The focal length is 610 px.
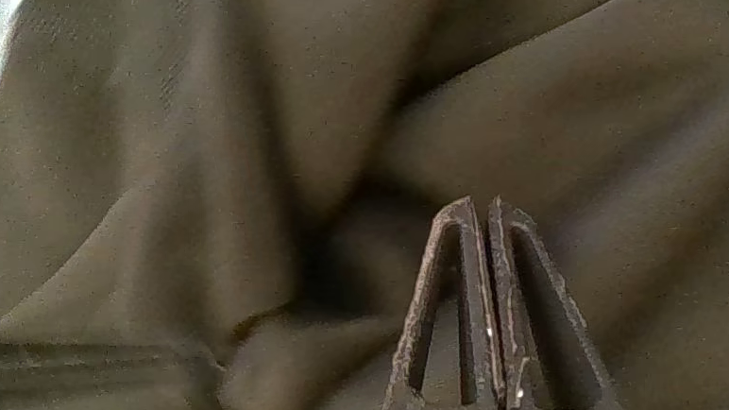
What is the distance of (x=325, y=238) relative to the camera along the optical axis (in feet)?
0.69

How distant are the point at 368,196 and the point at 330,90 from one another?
0.04 m

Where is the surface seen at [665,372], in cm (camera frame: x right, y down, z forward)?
(8.3, 4.6, 15.8)

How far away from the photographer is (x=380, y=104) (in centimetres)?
20.5

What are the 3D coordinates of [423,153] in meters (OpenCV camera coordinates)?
(0.020, -0.017, 0.201)

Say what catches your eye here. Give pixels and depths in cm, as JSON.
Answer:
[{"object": "hoodie", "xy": [577, 133], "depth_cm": 17.4}]

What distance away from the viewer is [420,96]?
208 millimetres

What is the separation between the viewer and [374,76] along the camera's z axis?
0.20m

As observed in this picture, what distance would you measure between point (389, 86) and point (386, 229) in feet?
0.15

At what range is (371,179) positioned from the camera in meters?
0.21

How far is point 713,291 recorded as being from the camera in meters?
0.16

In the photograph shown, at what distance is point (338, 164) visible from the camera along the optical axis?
0.21m

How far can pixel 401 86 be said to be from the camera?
8.10 inches

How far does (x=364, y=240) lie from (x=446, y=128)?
46 mm
